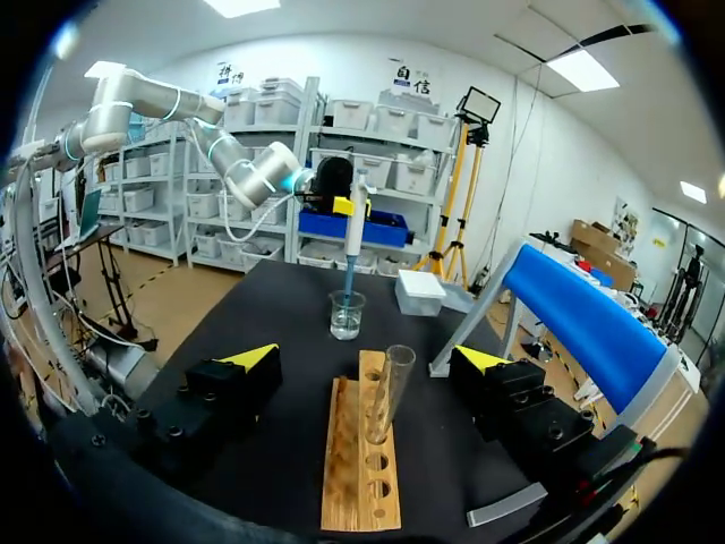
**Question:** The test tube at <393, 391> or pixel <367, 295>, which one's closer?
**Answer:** test tube at <393, 391>

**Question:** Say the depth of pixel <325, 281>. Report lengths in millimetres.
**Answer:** 674

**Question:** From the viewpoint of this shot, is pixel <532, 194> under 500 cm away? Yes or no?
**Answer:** yes

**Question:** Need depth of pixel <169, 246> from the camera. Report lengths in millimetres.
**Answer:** 2074

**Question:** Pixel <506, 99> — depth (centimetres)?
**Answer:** 181.5

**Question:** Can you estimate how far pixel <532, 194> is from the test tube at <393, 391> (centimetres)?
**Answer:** 294.9

